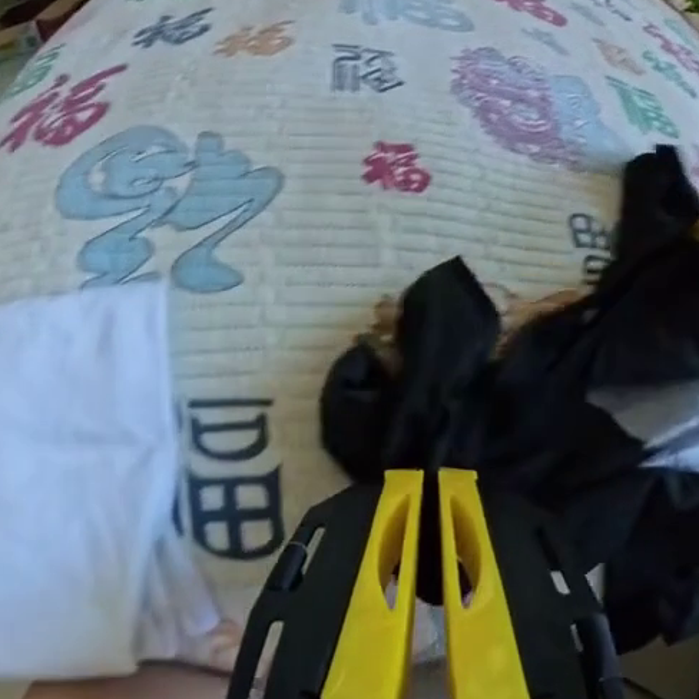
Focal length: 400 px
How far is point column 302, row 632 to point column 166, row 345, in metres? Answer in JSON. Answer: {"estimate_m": 0.185}
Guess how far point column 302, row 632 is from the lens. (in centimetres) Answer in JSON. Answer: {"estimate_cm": 6.4}
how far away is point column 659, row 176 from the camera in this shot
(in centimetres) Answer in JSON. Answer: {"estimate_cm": 31.3}
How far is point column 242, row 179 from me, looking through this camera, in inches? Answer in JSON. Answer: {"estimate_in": 11.3}
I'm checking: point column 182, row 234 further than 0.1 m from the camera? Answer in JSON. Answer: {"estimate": true}
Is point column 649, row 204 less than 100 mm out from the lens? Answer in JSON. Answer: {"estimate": false}
